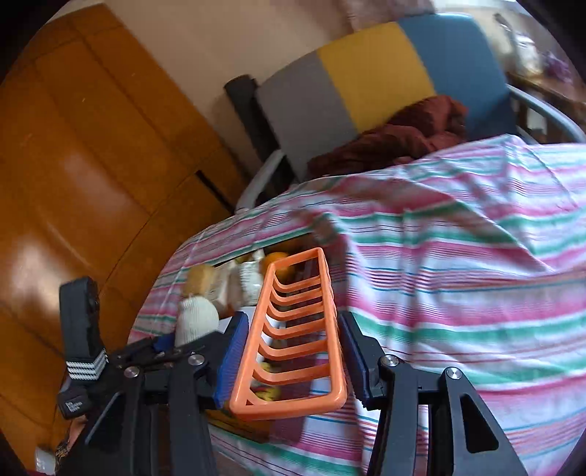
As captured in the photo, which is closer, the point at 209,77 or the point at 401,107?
the point at 401,107

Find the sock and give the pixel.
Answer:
(196, 317)

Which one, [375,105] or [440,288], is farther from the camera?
[375,105]

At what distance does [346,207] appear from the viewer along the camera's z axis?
15.07 inches

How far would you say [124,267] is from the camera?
0.766 m

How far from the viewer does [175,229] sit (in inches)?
39.70

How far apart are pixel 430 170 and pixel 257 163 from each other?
1.282 metres

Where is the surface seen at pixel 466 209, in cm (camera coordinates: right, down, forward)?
(22.4, -6.2, 22.2)

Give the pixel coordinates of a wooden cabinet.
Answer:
(92, 154)

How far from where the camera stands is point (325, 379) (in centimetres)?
21.6

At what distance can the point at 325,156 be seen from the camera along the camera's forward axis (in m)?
0.878

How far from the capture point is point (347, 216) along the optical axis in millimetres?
370

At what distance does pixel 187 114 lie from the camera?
3.592 feet

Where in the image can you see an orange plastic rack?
(297,330)

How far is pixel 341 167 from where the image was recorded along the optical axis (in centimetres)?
66.6

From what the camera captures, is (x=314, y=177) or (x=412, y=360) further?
(x=314, y=177)

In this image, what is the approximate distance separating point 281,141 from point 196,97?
747 millimetres

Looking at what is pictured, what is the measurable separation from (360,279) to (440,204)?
160mm

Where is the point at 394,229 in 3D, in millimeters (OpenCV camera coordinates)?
(147, -39, 299)

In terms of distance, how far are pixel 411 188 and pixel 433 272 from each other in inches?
5.46
